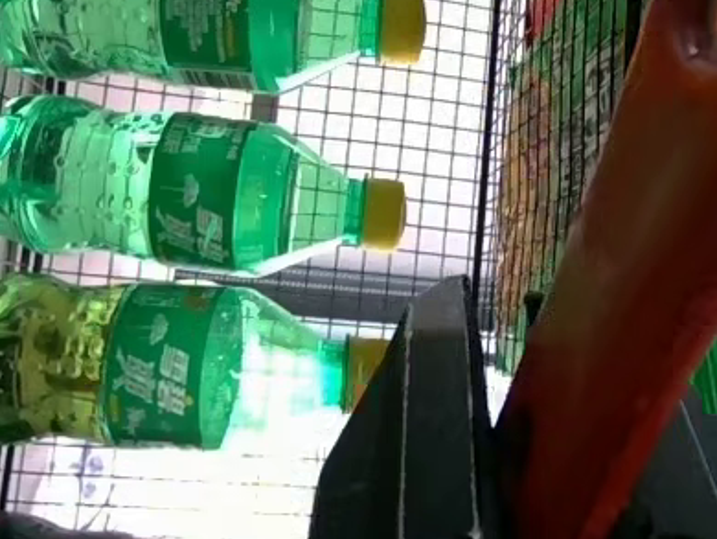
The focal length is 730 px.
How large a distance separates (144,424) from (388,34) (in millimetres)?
169

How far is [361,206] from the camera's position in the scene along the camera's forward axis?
296mm

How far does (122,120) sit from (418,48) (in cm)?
12.1

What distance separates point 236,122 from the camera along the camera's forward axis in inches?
11.56

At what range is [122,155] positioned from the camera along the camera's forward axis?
0.278m

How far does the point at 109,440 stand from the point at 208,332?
0.170ft

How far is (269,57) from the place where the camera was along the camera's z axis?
263 millimetres

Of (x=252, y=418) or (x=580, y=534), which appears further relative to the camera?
(x=252, y=418)

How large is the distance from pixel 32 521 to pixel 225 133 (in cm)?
17.9

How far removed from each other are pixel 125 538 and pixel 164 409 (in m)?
0.083

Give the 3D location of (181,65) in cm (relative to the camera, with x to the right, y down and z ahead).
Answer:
(-6.5, -7.6, 27.0)

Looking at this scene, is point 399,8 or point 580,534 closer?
point 580,534

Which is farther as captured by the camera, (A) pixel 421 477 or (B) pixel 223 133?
(B) pixel 223 133

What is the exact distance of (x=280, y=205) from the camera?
279 millimetres

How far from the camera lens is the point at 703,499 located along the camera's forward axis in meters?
0.060

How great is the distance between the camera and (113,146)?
28.0cm

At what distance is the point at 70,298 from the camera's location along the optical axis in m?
0.288

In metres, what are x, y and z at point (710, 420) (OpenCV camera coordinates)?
(0.035, 0.015, 0.069)

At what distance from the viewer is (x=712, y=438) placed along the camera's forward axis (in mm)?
67

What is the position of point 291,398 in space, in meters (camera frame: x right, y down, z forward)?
(-0.024, 0.047, 0.274)
